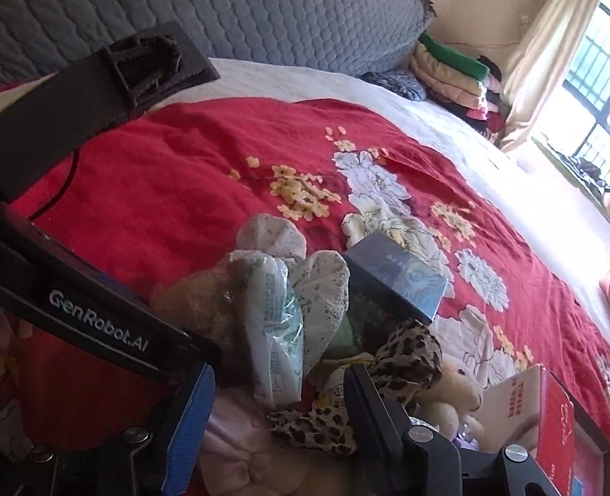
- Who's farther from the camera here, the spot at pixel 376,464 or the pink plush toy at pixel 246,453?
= pink plush toy at pixel 246,453
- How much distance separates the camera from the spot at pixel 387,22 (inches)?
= 47.1
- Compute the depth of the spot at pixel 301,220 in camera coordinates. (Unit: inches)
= 12.9
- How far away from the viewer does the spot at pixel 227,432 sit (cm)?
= 12.8
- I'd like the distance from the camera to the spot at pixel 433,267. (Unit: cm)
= 37.0
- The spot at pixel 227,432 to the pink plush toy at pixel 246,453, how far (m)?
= 0.013
